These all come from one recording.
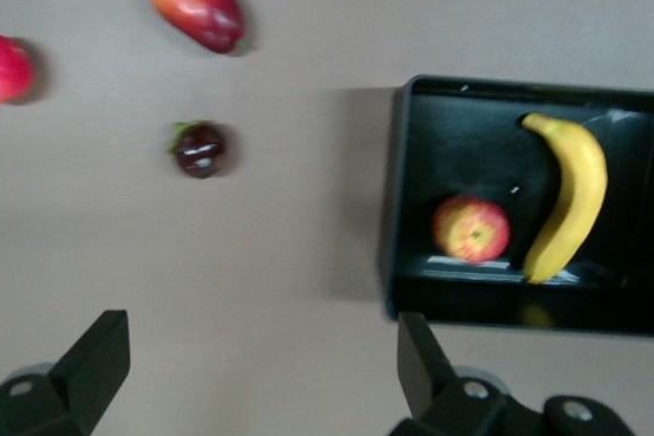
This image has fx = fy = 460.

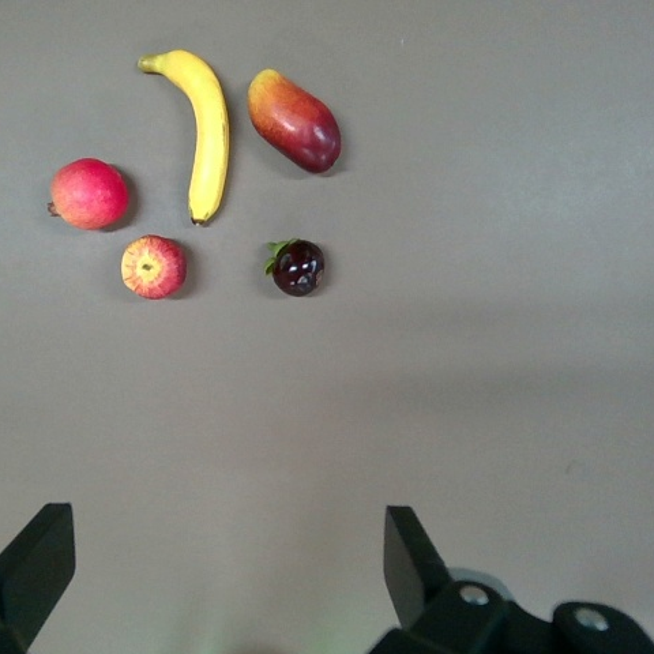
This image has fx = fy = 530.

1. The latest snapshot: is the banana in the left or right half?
Left.
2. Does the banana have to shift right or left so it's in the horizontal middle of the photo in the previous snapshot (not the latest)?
Left.
